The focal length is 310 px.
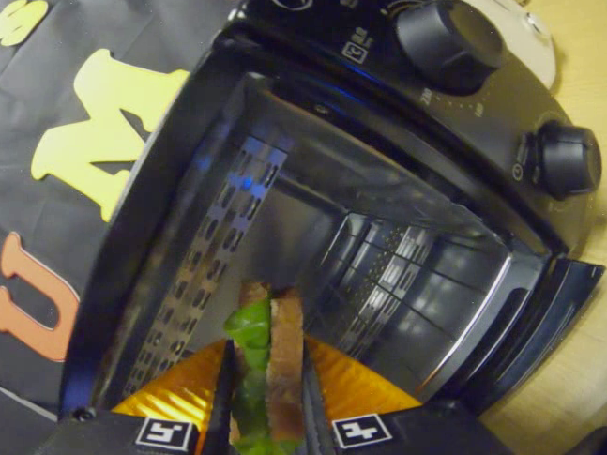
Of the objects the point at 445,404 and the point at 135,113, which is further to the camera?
the point at 135,113

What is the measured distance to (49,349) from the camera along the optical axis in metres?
0.469

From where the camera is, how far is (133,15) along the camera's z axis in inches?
17.43

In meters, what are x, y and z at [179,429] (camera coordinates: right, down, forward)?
(-0.030, 0.063, 0.060)

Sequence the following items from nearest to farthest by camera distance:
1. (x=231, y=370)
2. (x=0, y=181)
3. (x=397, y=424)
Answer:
(x=397, y=424)
(x=231, y=370)
(x=0, y=181)

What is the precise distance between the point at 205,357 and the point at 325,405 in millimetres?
60

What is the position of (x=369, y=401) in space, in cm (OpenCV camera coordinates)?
(2.5, 6.7, 8.6)

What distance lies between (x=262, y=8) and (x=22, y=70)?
0.844 meters

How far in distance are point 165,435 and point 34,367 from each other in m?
0.840

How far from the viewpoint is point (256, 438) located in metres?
0.093

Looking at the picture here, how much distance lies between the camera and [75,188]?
0.473 metres

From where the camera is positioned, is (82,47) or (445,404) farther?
(82,47)

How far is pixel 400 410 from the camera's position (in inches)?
2.83

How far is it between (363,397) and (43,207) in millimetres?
676

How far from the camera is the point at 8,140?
41.9 centimetres

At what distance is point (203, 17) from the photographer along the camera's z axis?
46.8 centimetres

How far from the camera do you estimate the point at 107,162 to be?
0.482 metres

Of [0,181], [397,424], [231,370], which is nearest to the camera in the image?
[397,424]

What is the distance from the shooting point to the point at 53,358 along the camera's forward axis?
47.3 centimetres

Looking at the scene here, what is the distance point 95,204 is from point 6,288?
1.221 feet

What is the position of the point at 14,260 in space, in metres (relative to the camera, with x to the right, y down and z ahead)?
(-0.640, 0.092, 0.443)

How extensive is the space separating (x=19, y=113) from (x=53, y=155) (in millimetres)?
194

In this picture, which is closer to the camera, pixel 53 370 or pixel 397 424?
pixel 397 424
